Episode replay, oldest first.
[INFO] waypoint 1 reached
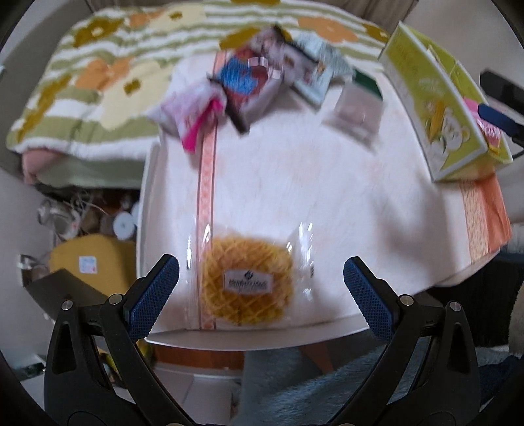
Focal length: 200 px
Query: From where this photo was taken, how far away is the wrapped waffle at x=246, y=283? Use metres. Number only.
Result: 0.171
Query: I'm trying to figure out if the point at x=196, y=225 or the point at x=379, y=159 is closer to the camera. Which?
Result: point at x=196, y=225
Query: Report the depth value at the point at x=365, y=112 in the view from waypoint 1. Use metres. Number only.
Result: 0.243
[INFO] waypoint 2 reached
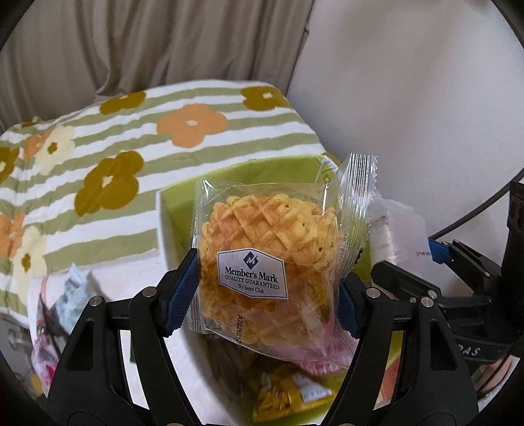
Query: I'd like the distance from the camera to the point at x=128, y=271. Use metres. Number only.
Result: 0.286
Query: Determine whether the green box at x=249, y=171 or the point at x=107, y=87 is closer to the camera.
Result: green box at x=249, y=171
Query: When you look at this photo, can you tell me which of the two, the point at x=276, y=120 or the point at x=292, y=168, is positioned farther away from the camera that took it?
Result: point at x=276, y=120
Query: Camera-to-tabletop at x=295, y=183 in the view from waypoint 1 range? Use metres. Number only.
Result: 0.237
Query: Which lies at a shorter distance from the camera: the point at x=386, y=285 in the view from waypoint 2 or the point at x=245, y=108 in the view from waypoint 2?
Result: point at x=386, y=285 in the view from waypoint 2
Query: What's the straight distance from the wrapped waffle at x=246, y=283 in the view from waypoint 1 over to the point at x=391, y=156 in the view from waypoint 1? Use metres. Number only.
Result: 0.280
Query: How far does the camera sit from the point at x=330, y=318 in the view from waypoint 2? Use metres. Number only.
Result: 0.092
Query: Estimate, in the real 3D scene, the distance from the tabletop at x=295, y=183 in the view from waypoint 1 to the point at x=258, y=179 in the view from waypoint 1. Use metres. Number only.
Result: 0.043
